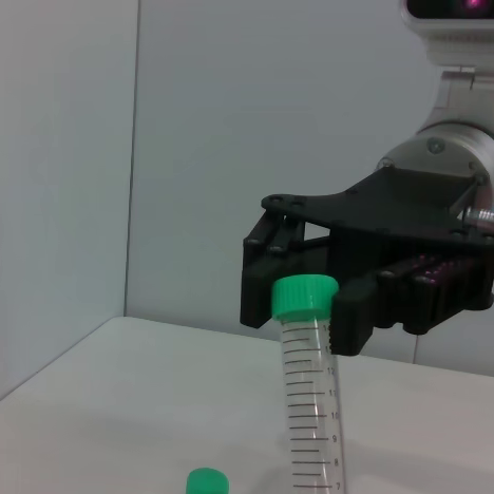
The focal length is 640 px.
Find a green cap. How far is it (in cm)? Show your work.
Location: (207, 482)
Edges: (187, 487), (228, 487)
Size in pixels = 228 − 187 = 41 px
True size ≈ 1.9 cm
Distance = focal length × true size / size in pixels = 640 × 1.9 / 41 = 29.7 cm
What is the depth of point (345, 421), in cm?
63.1
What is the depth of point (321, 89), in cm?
75.6
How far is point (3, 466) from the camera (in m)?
0.515
